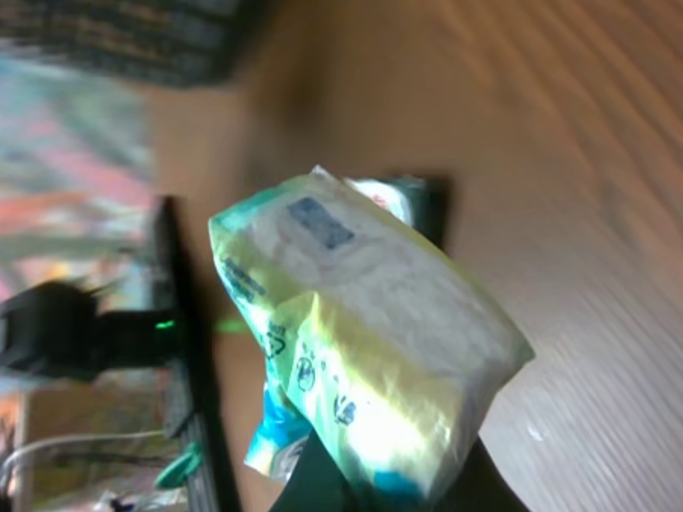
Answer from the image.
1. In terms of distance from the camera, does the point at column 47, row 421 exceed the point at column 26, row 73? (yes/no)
yes
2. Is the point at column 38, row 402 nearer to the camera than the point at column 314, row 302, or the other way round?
point at column 314, row 302
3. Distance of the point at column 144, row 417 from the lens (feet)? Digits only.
5.2
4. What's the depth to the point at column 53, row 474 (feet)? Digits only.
4.7
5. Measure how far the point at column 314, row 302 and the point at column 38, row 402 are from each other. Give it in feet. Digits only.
5.4
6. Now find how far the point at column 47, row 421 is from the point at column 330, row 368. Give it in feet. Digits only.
5.3
